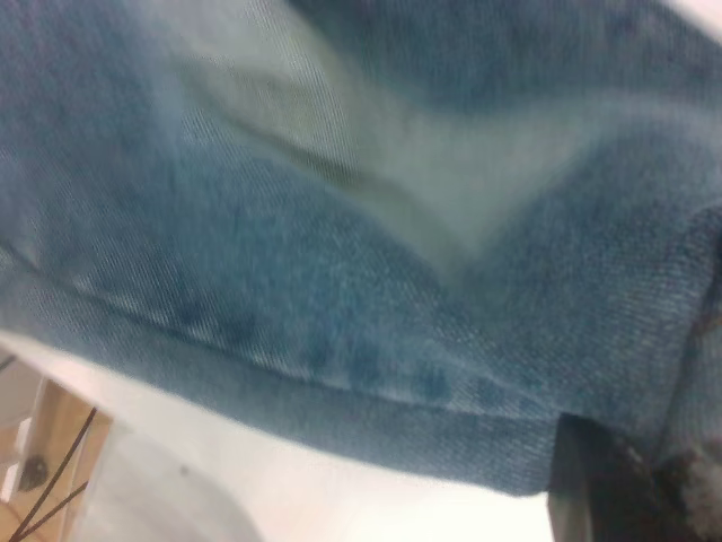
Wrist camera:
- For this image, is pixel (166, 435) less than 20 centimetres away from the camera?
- no
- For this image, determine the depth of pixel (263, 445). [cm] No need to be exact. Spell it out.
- thirty centimetres
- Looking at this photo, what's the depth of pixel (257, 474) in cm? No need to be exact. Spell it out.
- thirty centimetres
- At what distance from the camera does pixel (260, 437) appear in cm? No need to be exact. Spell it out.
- thirty centimetres
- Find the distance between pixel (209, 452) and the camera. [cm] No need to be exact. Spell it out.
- thirty centimetres
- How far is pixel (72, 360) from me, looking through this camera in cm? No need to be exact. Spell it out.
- thirty-two centimetres
